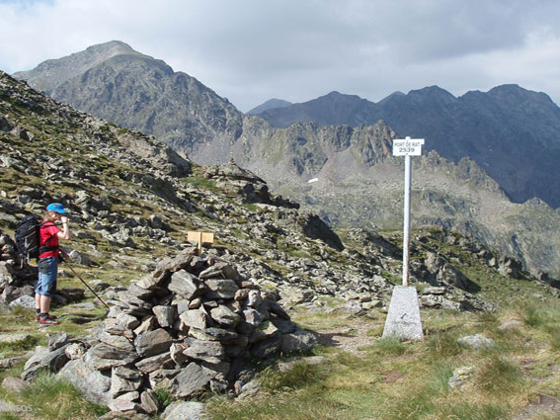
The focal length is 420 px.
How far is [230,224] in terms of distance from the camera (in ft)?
165

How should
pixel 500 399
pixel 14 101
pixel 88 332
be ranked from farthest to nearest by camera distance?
1. pixel 14 101
2. pixel 88 332
3. pixel 500 399

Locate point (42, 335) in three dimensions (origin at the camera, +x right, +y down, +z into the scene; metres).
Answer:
(-5.97, 3.16, 10.43)

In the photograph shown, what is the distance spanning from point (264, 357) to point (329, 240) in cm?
5901

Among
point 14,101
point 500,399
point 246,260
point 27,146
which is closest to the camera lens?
point 500,399

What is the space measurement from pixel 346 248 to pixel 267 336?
60666 mm

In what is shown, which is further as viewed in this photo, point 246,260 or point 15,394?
point 246,260

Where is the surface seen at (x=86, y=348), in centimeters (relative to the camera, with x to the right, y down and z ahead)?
(-427, 305, 918)

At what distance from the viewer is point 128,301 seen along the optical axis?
30.4 feet

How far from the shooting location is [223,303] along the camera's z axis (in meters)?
9.70

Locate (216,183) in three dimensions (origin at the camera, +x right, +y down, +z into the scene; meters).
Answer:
(-10.76, -4.52, 71.56)

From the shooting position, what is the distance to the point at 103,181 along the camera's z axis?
1683 inches

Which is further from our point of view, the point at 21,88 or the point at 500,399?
the point at 21,88

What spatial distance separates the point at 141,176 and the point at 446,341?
45250 mm

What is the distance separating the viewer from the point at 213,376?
27.5 feet

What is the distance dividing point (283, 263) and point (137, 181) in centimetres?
2143

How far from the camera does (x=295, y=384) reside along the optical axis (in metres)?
8.68

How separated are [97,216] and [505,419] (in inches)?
1110

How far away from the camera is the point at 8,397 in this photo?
778cm

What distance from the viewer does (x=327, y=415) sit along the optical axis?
22.5 feet

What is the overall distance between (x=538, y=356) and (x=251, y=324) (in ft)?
19.6

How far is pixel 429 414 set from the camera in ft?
22.4

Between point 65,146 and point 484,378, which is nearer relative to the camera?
point 484,378
